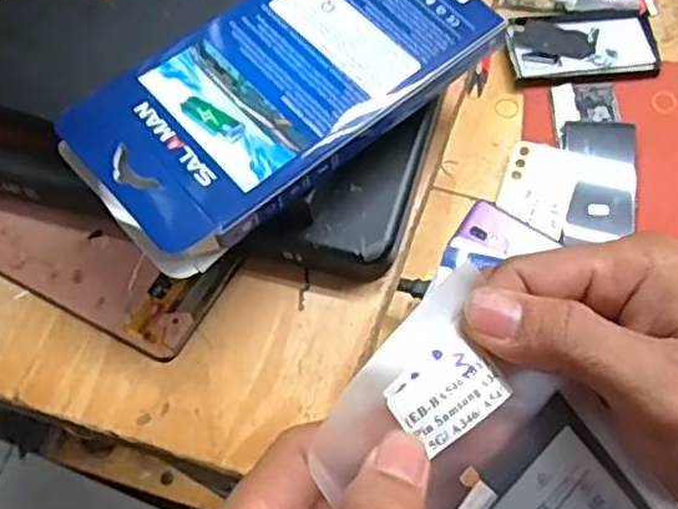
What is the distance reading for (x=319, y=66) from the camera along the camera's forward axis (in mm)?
325

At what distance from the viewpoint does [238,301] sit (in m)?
0.34

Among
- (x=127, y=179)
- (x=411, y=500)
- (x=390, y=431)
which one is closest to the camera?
(x=411, y=500)

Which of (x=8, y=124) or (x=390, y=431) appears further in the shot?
(x=8, y=124)

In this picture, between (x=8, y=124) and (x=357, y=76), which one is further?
(x=8, y=124)

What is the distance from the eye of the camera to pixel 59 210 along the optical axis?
36.6cm

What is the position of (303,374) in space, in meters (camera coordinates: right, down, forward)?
(-0.015, 0.054, 0.326)

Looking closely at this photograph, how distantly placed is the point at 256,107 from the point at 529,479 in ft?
0.61

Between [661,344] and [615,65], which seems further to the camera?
[615,65]

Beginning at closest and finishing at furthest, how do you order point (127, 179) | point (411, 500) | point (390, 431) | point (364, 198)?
point (411, 500)
point (390, 431)
point (127, 179)
point (364, 198)

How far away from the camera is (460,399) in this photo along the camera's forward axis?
0.21m

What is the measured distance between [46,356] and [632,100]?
706mm

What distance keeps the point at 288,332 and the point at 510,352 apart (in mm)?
144

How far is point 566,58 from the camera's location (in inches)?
33.29

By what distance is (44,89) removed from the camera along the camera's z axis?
1.141ft

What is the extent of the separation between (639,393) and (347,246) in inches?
6.25

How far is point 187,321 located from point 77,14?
15.2 centimetres

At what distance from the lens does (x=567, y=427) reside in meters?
0.22

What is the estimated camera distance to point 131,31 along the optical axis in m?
0.36

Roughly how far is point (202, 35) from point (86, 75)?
0.191ft

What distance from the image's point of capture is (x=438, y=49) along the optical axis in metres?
0.33

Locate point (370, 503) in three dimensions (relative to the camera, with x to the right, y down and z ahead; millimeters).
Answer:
(8, 63, 182)

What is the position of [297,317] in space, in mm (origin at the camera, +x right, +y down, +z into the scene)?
(-18, 29, 339)
